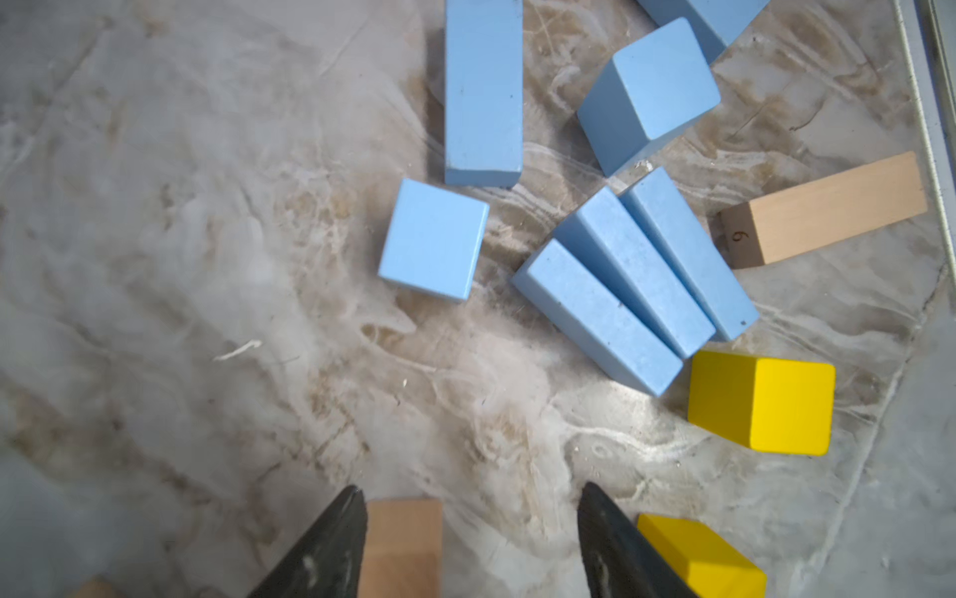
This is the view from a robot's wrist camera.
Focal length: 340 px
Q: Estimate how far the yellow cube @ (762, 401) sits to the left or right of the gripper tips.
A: 98mm right
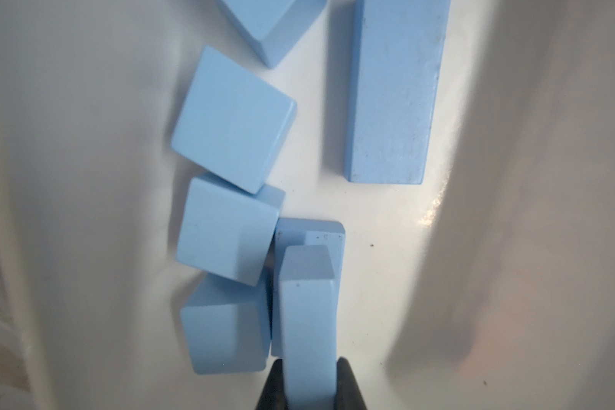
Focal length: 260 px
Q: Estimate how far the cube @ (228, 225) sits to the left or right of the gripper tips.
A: 28mm left
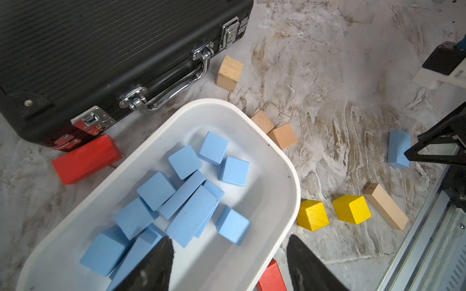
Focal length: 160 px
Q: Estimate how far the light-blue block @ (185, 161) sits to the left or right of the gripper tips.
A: 53mm left
